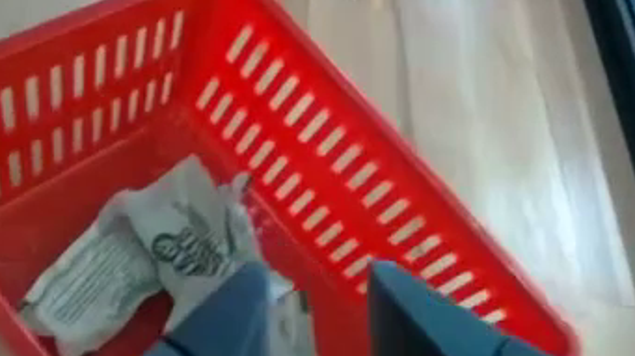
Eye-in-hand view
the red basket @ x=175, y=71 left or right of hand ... left
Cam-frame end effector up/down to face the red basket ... up
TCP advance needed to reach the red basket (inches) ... 4.0
